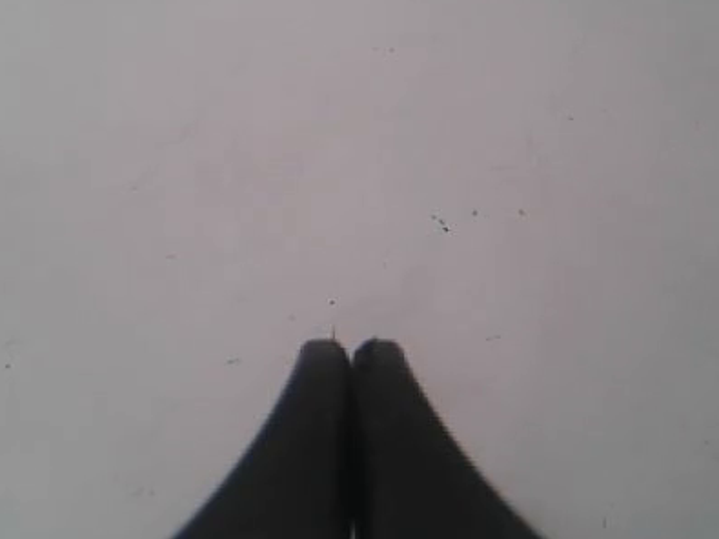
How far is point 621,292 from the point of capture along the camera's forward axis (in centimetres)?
34.3

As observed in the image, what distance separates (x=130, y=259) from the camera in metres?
0.303

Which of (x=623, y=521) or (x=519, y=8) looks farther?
(x=519, y=8)

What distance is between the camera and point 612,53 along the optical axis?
43.5 centimetres

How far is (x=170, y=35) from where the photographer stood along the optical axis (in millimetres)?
375

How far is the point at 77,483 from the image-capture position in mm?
256

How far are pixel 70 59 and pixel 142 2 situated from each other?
50 mm

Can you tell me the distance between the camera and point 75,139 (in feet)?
1.079

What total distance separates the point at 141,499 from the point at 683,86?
31.6 cm

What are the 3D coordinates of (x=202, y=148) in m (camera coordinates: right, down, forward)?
(-0.060, -0.046, 0.340)

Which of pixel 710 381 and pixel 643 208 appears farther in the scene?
pixel 643 208

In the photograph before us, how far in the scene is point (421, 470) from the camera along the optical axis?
0.283ft

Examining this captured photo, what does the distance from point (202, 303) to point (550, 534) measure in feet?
0.421

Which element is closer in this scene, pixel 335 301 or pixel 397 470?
pixel 397 470

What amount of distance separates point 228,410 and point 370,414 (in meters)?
0.188

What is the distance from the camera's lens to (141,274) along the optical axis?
0.300 m

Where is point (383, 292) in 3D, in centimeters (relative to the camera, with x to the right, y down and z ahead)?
(0.8, 0.8, 31.8)

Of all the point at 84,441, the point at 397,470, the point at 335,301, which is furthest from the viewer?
the point at 335,301

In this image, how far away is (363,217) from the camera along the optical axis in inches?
13.24

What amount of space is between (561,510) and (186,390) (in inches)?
4.69

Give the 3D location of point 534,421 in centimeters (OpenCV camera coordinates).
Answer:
(5.6, 4.9, 30.0)

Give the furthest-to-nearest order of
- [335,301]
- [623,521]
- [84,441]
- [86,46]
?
[86,46]
[335,301]
[623,521]
[84,441]

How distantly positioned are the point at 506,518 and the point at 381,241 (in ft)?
0.831
